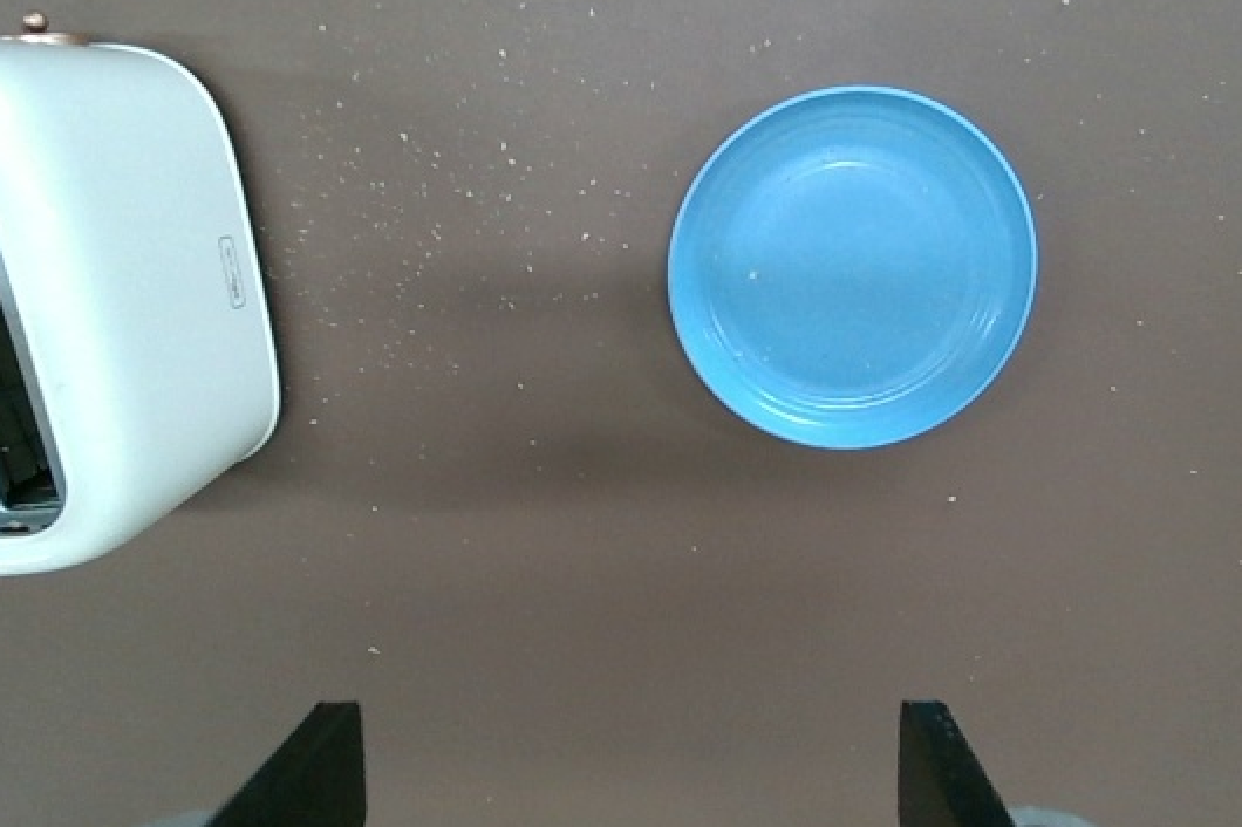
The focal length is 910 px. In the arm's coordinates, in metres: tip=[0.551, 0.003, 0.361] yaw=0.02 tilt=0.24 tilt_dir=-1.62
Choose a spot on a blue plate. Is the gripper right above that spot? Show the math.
Blue plate: pixel (854, 265)
Spot straight below the gripper: (683, 287)
Gap right in the picture ≈ 0.095 m
Gap up in the picture ≈ 0.008 m
Picture right, in the arm's axes = (cos(yaw), sin(yaw)) = (cos(0.02), sin(0.02)) = (1.000, 0.020)
Picture up, in the arm's axes = (-sin(yaw), cos(yaw)) = (-0.020, 1.000)
Move = gap right × picture right + gap up × picture up = 0.095 × (1.000, 0.020) + 0.008 × (-0.020, 1.000) = (0.095, 0.010) m
New position = tip + move = (0.551, 0.003) + (0.095, 0.010) = (0.646, 0.013) m
Distance to move = √(0.095² + 0.010²) = 0.096 m
Lined up (within 0.02 m)? 0.096 ≥ 0.02, so no
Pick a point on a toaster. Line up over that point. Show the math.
Toaster: pixel (134, 275)
Spot straight below the gripper: (683, 287)
Gap right in the picture ≈ -0.233 m
Gap up in the picture ≈ 0.035 m
Picture right, in the arm's axes = (cos(yaw), sin(yaw)) = (cos(0.02), sin(0.02)) = (1.000, 0.020)
Picture up, in the arm's axes = (-sin(yaw), cos(yaw)) = (-0.020, 1.000)
Move = gap right × picture right + gap up × picture up = -0.233 × (1.000, 0.020) + 0.035 × (-0.020, 1.000) = (-0.234, 0.030) m
New position = tip + move = (0.551, 0.003) + (-0.234, 0.030) = (0.317, 0.033) m
Distance to move = √((-0.234)² + 0.030²) = 0.236 m
Lined up before moving (within 0.02 m)? 0.236 ≥ 0.02, so no
